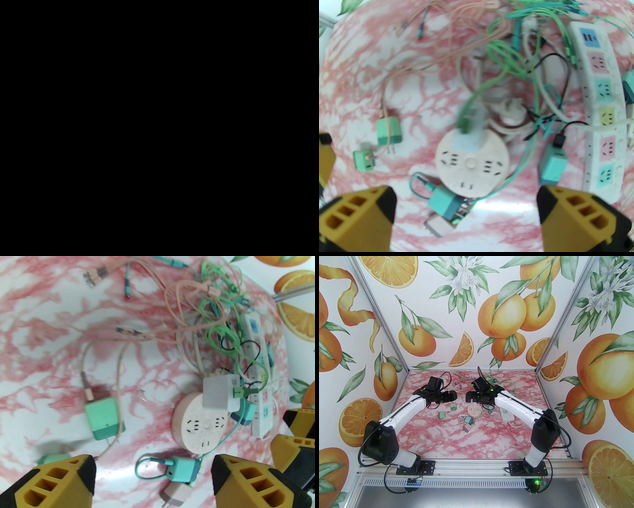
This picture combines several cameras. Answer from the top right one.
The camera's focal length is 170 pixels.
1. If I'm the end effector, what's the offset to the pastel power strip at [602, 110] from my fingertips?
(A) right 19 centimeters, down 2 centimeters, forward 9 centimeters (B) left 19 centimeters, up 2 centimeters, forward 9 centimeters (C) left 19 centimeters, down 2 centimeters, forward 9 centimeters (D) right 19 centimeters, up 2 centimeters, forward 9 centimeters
(D)
